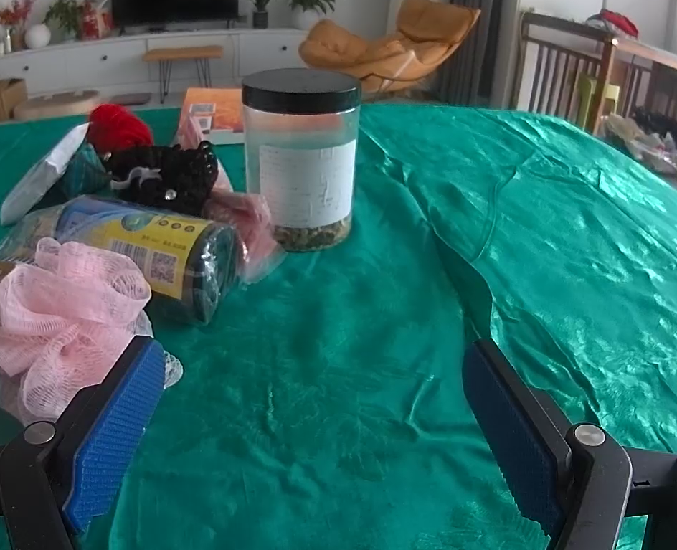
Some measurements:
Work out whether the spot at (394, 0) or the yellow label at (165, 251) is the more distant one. That would be the spot at (394, 0).
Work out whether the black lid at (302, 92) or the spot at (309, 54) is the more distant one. That would be the spot at (309, 54).
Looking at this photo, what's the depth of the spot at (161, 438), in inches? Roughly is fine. It's roughly 7 inches from the lens.
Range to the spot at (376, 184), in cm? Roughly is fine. 42 centimetres.
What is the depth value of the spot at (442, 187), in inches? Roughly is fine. Estimated at 17 inches.
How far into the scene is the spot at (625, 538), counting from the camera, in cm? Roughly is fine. I'd estimate 15 centimetres.
